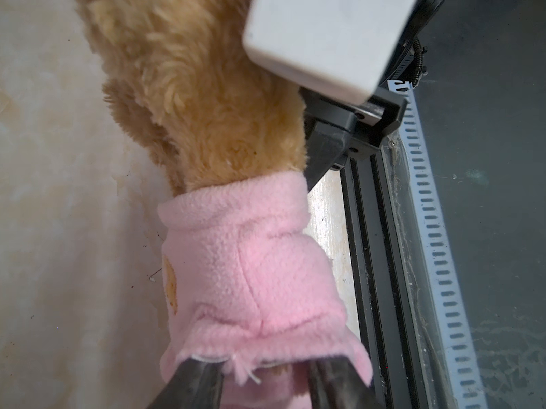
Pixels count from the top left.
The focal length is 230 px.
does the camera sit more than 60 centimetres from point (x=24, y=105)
No
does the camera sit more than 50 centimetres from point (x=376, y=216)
No
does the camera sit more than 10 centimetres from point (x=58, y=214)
Yes
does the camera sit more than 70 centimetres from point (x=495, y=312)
No
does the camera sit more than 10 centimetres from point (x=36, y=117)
Yes
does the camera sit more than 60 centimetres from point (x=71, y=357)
No
